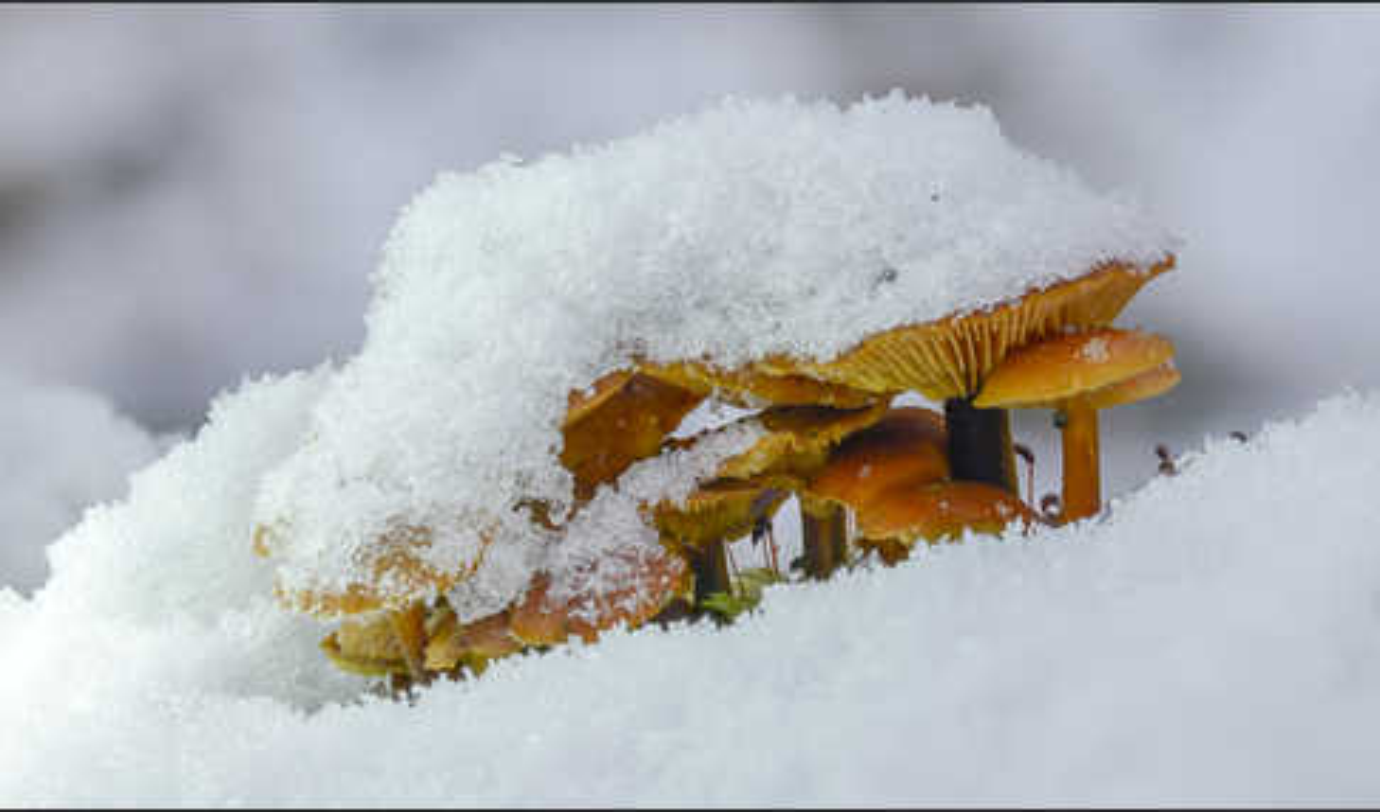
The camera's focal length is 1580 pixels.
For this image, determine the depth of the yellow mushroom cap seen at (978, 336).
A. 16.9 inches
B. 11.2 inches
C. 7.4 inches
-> C. 7.4 inches
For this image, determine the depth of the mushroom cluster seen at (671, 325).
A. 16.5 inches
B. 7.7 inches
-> B. 7.7 inches
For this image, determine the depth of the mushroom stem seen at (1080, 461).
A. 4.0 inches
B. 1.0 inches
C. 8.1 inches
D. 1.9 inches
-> C. 8.1 inches
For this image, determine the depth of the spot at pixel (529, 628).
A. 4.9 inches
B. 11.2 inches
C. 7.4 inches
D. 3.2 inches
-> C. 7.4 inches
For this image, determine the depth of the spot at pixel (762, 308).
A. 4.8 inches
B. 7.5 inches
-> B. 7.5 inches
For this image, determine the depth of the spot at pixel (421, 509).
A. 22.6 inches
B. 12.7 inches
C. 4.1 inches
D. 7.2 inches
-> D. 7.2 inches
